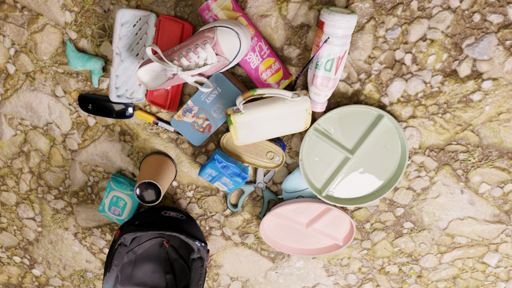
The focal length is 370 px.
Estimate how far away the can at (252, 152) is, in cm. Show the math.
Edges: (220, 144), (285, 156)
True size across the view ≈ 14.8 cm
Size in the image = √((285 - 220)² + (156 - 144)²) = 66 px
Distance = focal length · true size / size in the image = 370 · 14.8 / 66 = 83.0 cm
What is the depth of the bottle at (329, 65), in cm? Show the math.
Edges: (341, 7), (315, 111)
True size across the view ≈ 20.6 cm
Size in the image = √((341 - 315)² + (111 - 7)²) = 107 px
Distance = focal length · true size / size in the image = 370 · 20.6 / 107 = 71.2 cm
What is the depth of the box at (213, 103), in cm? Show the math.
Edges: (237, 78), (182, 136)
True size across the view ≈ 16.8 cm
Size in the image = √((237 - 182)² + (136 - 78)²) = 80 px
Distance = focal length · true size / size in the image = 370 · 16.8 / 80 = 77.7 cm
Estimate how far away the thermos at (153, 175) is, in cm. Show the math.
Edges: (155, 152), (155, 204)
True size across the view ≈ 12.2 cm
Size in the image = 204 - 152 = 52 px
Distance = focal length · true size / size in the image = 370 · 12.2 / 52 = 86.8 cm
